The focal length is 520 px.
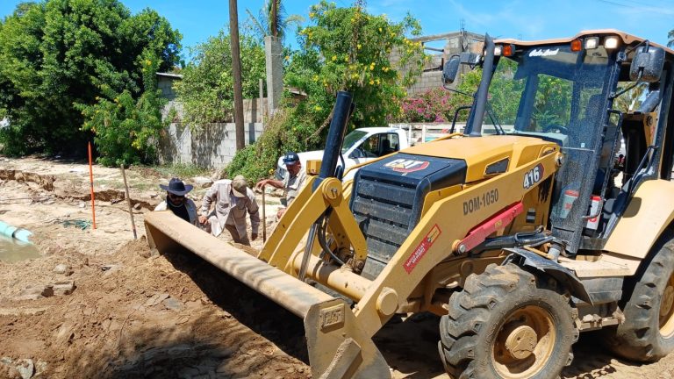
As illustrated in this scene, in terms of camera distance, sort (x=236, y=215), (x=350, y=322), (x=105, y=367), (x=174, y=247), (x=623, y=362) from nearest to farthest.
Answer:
(x=350, y=322)
(x=105, y=367)
(x=623, y=362)
(x=174, y=247)
(x=236, y=215)

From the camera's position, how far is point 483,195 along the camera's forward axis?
12.7 ft

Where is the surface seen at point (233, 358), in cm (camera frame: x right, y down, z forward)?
(-79, 129, 399)

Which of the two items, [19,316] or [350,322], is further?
[19,316]

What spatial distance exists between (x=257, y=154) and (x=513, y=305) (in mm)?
11875

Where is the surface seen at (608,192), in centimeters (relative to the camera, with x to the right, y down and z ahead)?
(248, 3, 480)

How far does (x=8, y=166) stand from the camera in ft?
65.3

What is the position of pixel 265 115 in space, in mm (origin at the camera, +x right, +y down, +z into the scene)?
(-2164, -2243, 15875)

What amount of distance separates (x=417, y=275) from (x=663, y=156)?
3149 mm

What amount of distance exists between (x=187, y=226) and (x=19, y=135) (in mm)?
21881

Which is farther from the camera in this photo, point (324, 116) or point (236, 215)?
point (324, 116)

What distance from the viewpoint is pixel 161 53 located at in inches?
811

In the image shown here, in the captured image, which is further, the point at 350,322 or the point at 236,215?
the point at 236,215

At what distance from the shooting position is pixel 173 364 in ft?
12.6

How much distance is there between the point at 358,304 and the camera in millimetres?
3348

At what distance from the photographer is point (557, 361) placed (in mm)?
3787

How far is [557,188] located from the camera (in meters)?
4.45

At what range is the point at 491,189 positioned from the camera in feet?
12.8

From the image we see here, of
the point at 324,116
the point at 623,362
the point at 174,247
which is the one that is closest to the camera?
the point at 623,362

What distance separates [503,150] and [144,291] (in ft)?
11.4

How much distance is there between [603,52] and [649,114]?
3.05 feet

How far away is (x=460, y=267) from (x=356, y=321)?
3.96 ft

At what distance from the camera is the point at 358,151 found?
11492 millimetres
